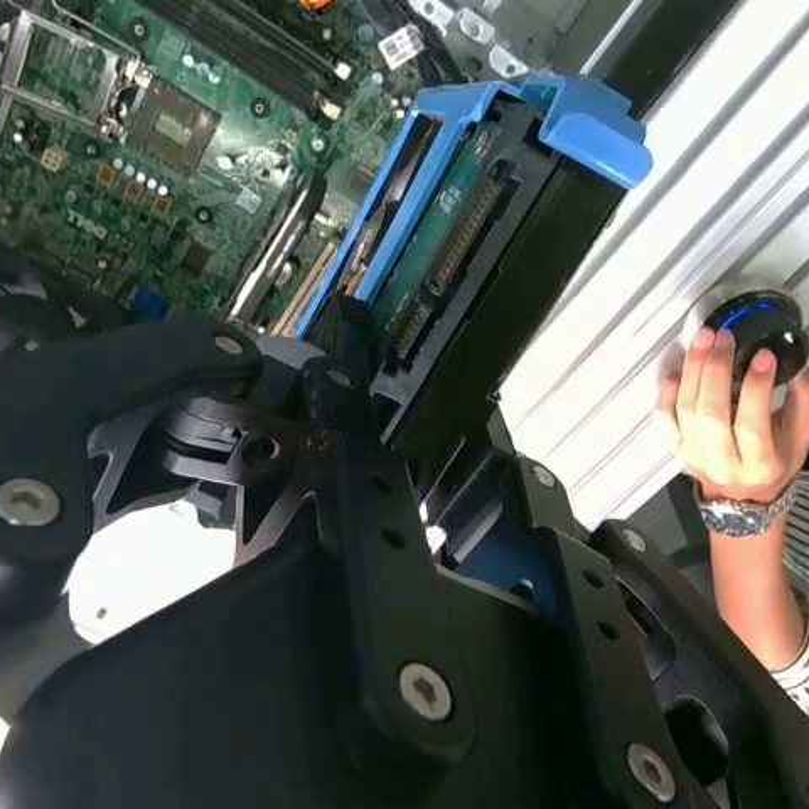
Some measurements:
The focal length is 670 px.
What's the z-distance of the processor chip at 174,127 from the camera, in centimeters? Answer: Approx. 39 centimeters.
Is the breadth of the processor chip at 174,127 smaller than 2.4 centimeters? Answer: No.
